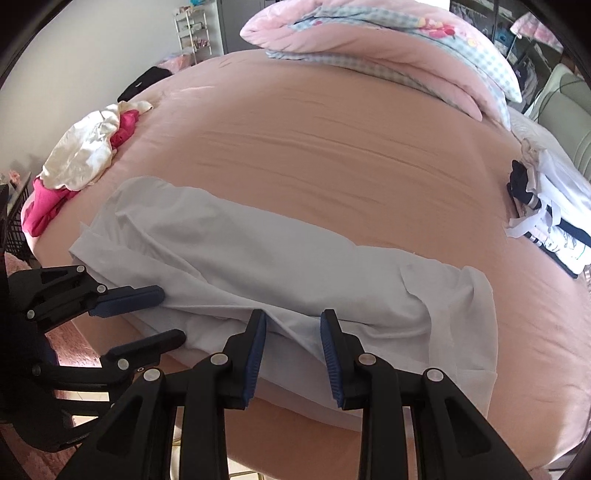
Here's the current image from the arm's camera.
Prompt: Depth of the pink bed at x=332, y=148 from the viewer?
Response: It's 10.8 inches away.

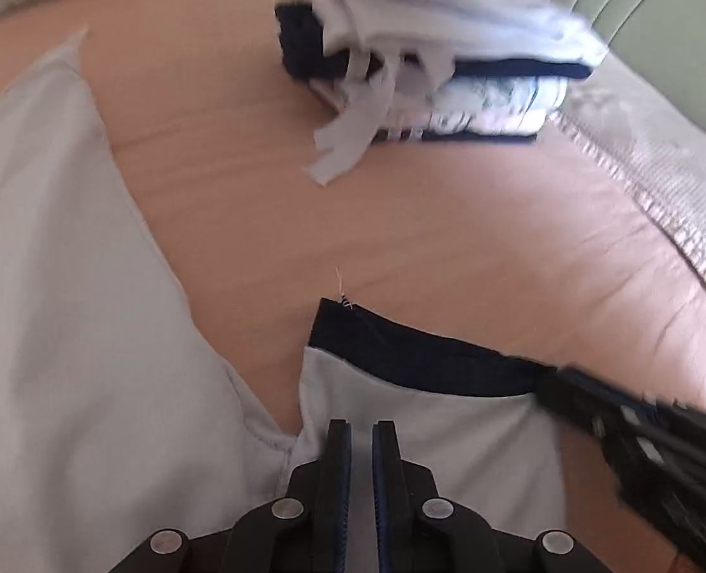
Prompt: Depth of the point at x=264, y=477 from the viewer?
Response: It's 4.2 inches away.

